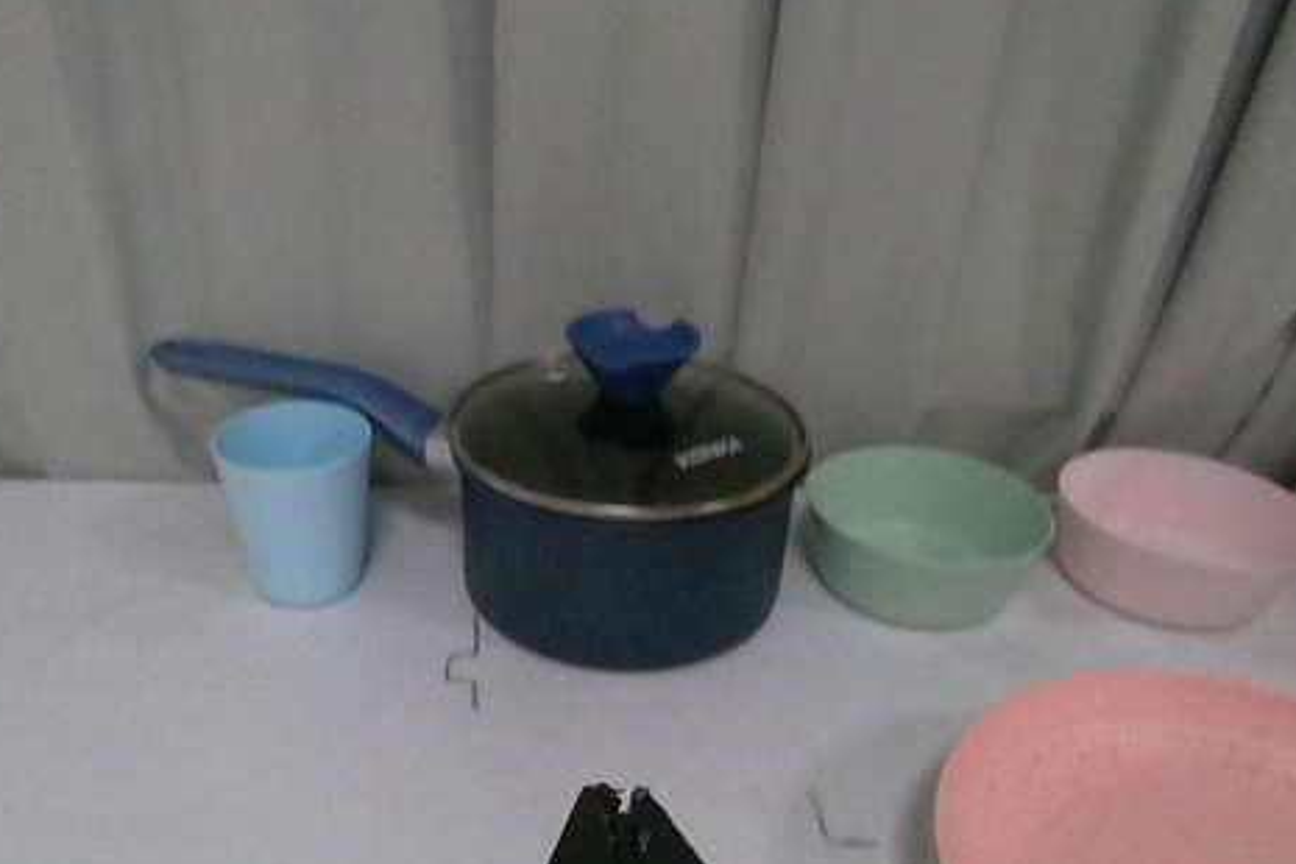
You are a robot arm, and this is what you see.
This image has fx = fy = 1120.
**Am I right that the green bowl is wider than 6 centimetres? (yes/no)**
yes

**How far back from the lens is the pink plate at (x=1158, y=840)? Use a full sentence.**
The camera is separated from the pink plate at (x=1158, y=840) by 41.2 centimetres.

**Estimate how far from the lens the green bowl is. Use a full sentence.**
Looking through the camera, the green bowl is about 60.2 centimetres away.

